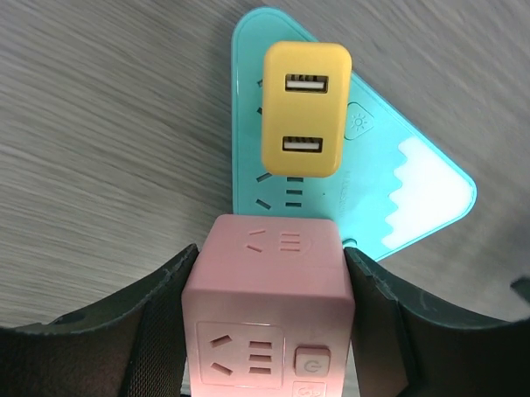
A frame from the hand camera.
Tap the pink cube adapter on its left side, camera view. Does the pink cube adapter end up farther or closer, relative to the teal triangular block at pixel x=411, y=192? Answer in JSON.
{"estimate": "closer"}

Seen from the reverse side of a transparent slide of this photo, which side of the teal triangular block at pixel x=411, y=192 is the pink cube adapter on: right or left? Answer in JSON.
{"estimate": "right"}

